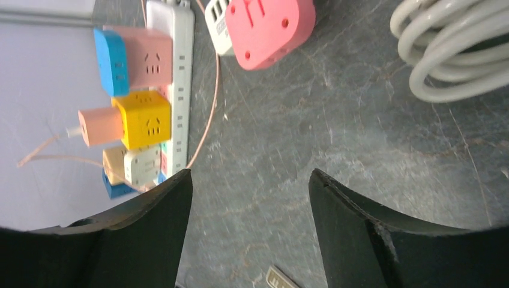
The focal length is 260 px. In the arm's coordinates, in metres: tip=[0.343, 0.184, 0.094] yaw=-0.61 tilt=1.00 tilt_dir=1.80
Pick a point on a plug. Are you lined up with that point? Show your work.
Plug: at (271, 25)
Spot straight below the gripper: (333, 145)
Offset right in the picture ~ -0.022 m
Offset up in the picture ~ 0.084 m
Picture right, in the arm's axes = (cos(yaw), sin(yaw)) = (cos(-0.61), sin(-0.61)) = (0.820, -0.573)
Picture up, in the arm's axes = (-sin(yaw), cos(yaw)) = (0.573, 0.820)
Move = offset right * picture right + offset up * picture up = -0.022 * (0.820, -0.573) + 0.084 * (0.573, 0.820) = (0.030, 0.081) m
New position = tip + move = (0.343, 0.184) + (0.030, 0.081) = (0.373, 0.265) m
Length of the move = sqrt(0.030**2 + 0.081**2) = 0.086 m
Lined up (within 0.02 m)? 0.086 >= 0.02, so no
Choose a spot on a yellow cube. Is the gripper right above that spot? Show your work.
Yellow cube: at (143, 107)
Spot straight below the gripper: (333, 145)
Offset right in the picture ~ -0.233 m
Offset up in the picture ~ 0.009 m
Picture right, in the arm's axes = (cos(yaw), sin(yaw)) = (cos(-0.61), sin(-0.61)) = (0.820, -0.573)
Picture up, in the arm's axes = (-sin(yaw), cos(yaw)) = (0.573, 0.820)
Move = offset right * picture right + offset up * picture up = -0.233 * (0.820, -0.573) + 0.009 * (0.573, 0.820) = (-0.186, 0.141) m
New position = tip + move = (0.343, 0.184) + (-0.186, 0.141) = (0.157, 0.325) m
Length of the move = sqrt((-0.186)**2 + 0.141**2) = 0.233 m
Lined up (within 0.02 m)? 0.233 >= 0.02, so no
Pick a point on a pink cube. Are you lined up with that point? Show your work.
Pink cube: at (149, 44)
Spot straight below the gripper: (333, 145)
Offset right in the picture ~ -0.204 m
Offset up in the picture ~ 0.083 m
Picture right, in the arm's axes = (cos(yaw), sin(yaw)) = (cos(-0.61), sin(-0.61)) = (0.820, -0.573)
Picture up, in the arm's axes = (-sin(yaw), cos(yaw)) = (0.573, 0.820)
Move = offset right * picture right + offset up * picture up = -0.204 * (0.820, -0.573) + 0.083 * (0.573, 0.820) = (-0.120, 0.185) m
New position = tip + move = (0.343, 0.184) + (-0.120, 0.185) = (0.223, 0.369) m
Length of the move = sqrt((-0.120)**2 + 0.185**2) = 0.221 m
Lined up (within 0.02 m)? 0.221 >= 0.02, so no
